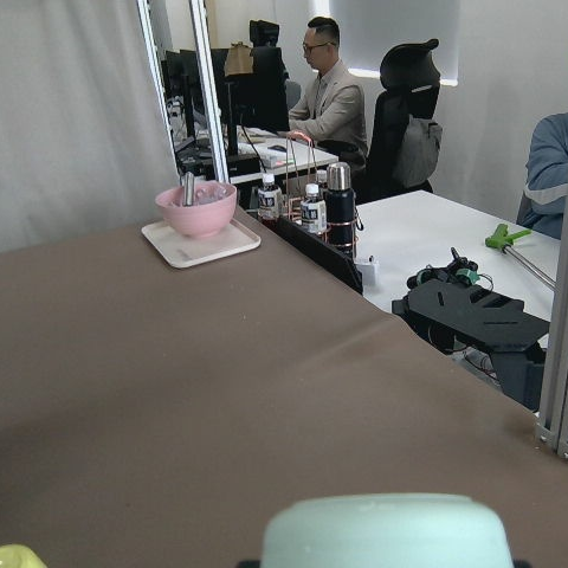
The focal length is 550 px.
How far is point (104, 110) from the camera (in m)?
1.922
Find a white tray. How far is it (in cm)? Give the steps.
Location: (182, 251)
Endpoints: (153, 245), (260, 242)
Size in pixels = √((260 − 153)² + (245 − 242)²) = 107 px
Real size ≈ 26.5 cm
Depth = focal length × real size ÷ size in pixels = 550 × 26.5 ÷ 107 = 136.2 cm
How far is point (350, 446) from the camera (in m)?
0.682
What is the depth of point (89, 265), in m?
1.265
